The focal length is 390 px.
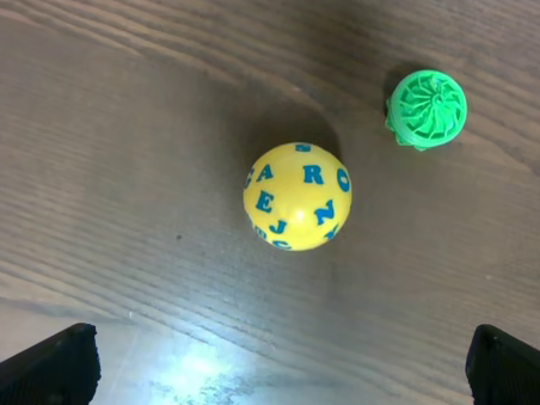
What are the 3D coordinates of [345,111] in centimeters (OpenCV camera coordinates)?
(5.5, -6.6, 28.2)

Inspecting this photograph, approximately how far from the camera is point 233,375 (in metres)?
0.27

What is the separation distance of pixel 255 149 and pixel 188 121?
0.05m

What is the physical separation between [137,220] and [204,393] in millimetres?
128

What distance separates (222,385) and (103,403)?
8.2 cm

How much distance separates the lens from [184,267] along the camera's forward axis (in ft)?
0.89

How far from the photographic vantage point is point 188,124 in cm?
27.8

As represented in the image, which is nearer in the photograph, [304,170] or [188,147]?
[304,170]

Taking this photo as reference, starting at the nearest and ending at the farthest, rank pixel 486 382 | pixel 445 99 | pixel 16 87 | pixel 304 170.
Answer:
pixel 486 382
pixel 304 170
pixel 445 99
pixel 16 87

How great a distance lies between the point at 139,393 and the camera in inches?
10.35

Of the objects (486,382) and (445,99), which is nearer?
(486,382)

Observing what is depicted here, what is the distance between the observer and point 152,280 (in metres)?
0.27

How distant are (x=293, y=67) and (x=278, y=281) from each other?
0.507 feet

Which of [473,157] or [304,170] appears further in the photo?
[473,157]

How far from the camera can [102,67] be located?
28.0cm

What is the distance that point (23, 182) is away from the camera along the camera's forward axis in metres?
0.27

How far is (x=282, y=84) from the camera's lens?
28.2 centimetres

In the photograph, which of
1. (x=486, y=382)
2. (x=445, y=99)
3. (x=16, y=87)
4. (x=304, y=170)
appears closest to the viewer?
(x=486, y=382)

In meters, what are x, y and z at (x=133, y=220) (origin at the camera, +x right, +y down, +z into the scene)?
(-0.095, 0.013, 0.272)

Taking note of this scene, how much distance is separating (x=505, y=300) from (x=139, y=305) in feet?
0.86

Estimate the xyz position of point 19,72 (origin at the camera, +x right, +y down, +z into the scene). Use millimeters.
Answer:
(-178, -93, 278)

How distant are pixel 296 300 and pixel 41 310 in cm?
17.6

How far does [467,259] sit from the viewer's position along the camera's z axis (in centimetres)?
27.6
